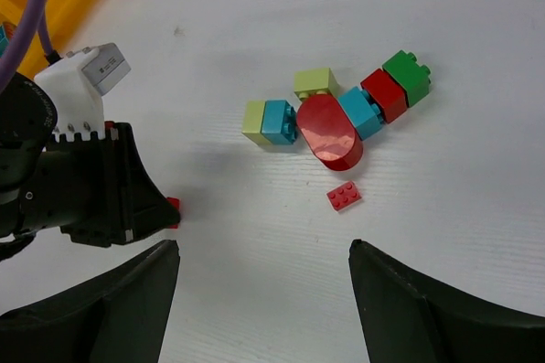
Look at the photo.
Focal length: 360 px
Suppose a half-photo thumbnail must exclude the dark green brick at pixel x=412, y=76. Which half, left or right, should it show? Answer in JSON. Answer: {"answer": "left"}
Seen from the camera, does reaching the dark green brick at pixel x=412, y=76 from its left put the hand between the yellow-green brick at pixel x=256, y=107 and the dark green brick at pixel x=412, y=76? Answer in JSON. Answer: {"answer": "yes"}
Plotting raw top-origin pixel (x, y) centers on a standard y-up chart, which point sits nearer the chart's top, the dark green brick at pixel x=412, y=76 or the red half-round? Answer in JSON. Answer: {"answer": "the red half-round"}
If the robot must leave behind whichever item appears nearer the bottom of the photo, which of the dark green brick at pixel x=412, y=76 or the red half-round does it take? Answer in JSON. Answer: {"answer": "the dark green brick"}
